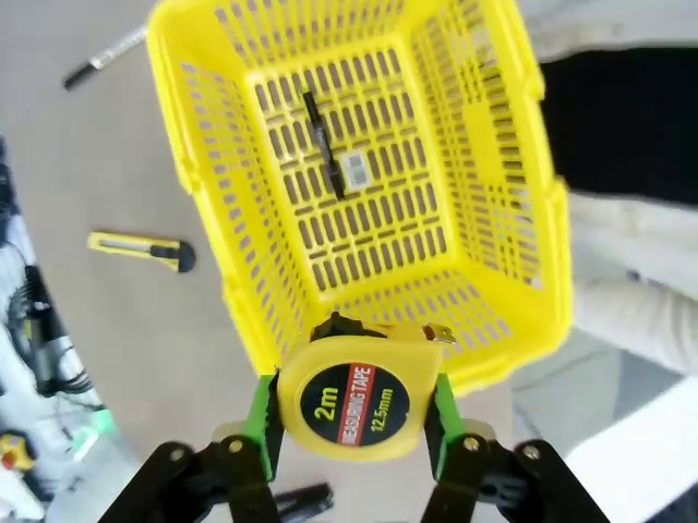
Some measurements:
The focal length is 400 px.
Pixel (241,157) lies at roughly 34 cm from the camera.
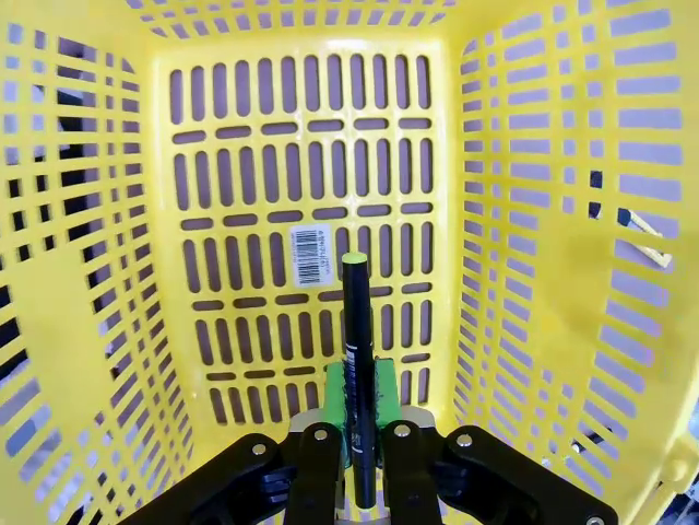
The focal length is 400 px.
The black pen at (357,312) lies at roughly 13 cm from the camera.
